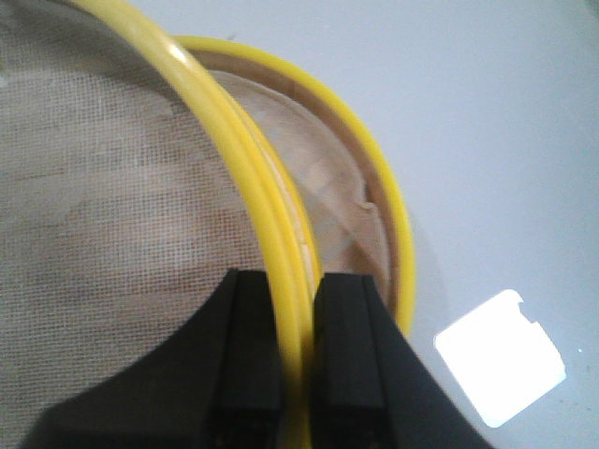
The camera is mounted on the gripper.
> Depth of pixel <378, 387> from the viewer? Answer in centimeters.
7 centimeters
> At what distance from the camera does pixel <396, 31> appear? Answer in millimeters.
281 millimeters
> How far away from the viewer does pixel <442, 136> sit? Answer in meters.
0.27 meters
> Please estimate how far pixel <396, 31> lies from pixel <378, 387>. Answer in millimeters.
250 millimeters
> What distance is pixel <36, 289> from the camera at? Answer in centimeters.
15 centimeters
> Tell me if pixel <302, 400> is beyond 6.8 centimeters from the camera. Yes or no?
yes
